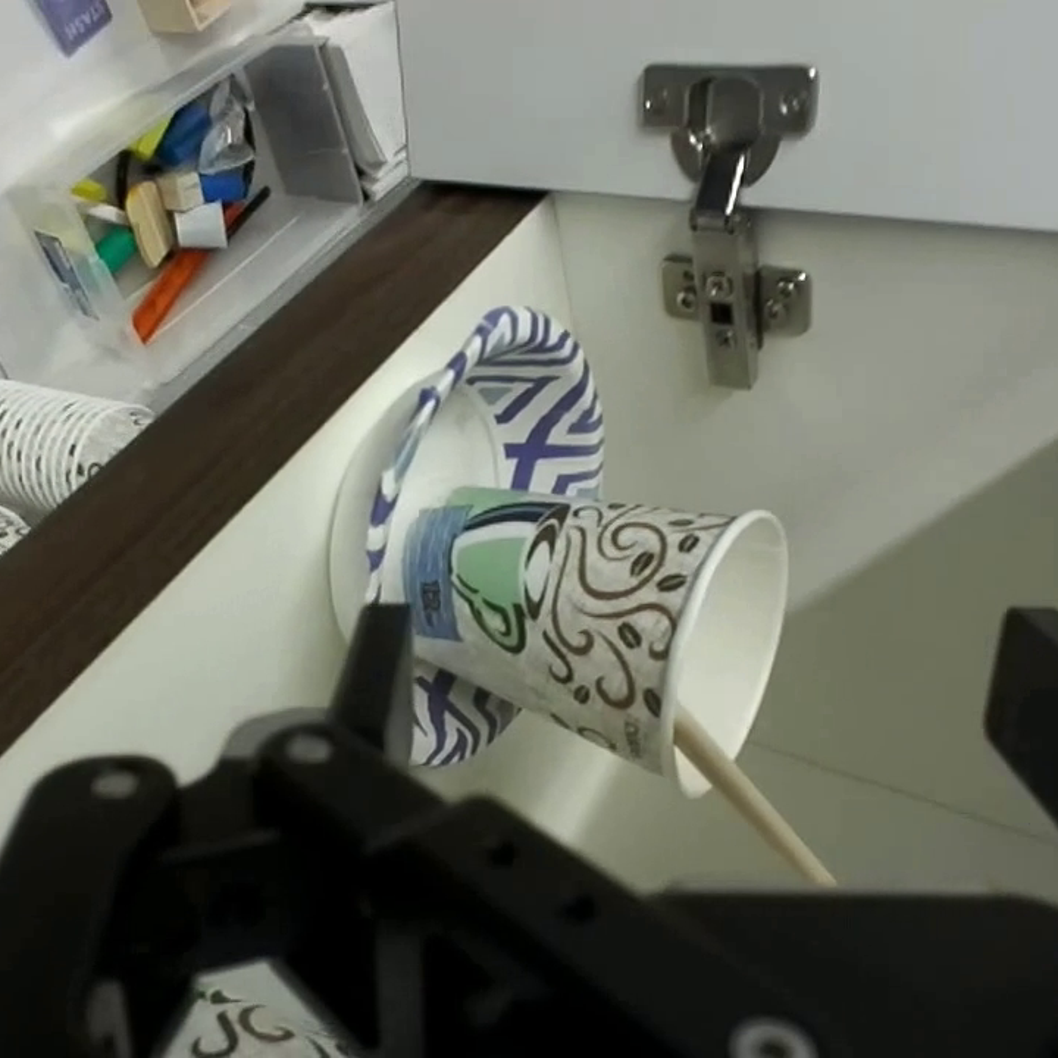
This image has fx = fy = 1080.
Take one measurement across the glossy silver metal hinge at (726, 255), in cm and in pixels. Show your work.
True size ≈ 11.2 cm
Edge pixels: (725, 385), (729, 66)
Size in the image = √((729 − 725)² + (385 − 66)²) = 319 px
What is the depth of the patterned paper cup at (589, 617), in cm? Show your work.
True size ≈ 7.0 cm
Edge pixels: (580, 733), (599, 503)
Size in the image = √((599 − 580)² + (733 − 503)²) = 231 px
Depth = focal length × true size / size in the image = 1080 × 7.0 / 231 = 32.7 cm
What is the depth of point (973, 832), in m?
0.513
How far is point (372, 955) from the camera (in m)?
0.098
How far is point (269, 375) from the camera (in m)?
0.342
